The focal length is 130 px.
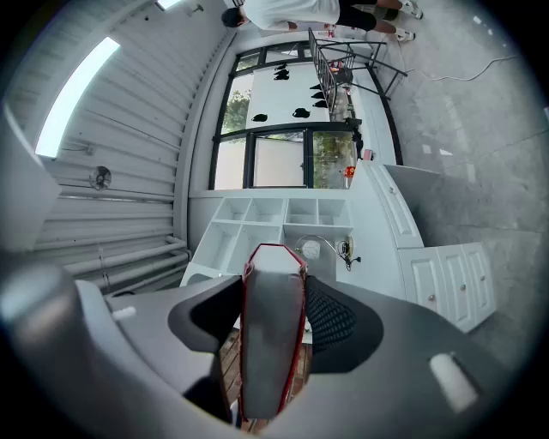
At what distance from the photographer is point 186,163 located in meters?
1.591

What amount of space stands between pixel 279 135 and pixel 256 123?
454mm

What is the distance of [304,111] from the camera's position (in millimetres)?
1598

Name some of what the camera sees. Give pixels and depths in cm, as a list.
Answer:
- book [272,330]: 9.5 cm

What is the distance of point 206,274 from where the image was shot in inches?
30.60

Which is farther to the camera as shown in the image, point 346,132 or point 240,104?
point 240,104

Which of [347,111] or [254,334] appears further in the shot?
[347,111]

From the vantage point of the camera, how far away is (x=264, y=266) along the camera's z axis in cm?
10.8

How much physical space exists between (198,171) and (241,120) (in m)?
1.103

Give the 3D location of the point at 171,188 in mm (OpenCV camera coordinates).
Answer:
(-1521, -400, 1594)

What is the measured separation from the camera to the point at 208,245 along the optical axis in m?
1.024

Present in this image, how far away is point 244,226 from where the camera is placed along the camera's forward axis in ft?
3.400

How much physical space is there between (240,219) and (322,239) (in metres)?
0.856

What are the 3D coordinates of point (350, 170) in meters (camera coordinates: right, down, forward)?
(0.922, -0.555, 1.419)

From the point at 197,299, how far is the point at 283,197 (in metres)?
1.085

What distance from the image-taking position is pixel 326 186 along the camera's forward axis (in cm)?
168.7

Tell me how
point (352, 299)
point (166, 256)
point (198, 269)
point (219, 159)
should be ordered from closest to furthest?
point (352, 299) < point (198, 269) < point (166, 256) < point (219, 159)

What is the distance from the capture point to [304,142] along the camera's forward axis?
1.577 m
